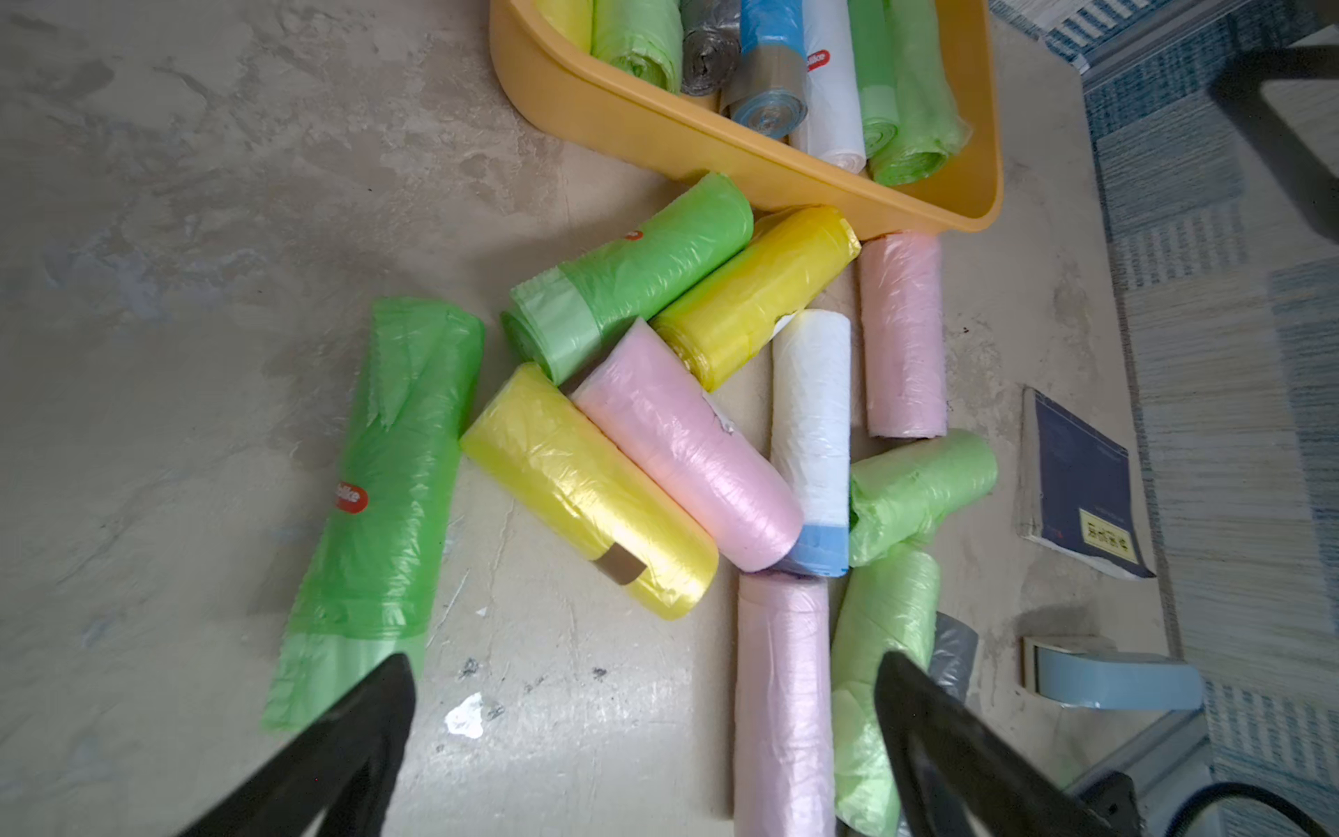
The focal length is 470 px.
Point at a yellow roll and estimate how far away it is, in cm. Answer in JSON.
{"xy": [532, 440], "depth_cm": 18.9}
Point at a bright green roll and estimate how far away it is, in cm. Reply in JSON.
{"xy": [913, 483], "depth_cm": 28.3}
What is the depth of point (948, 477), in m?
0.299
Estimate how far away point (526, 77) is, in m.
0.211
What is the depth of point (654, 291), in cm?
22.9
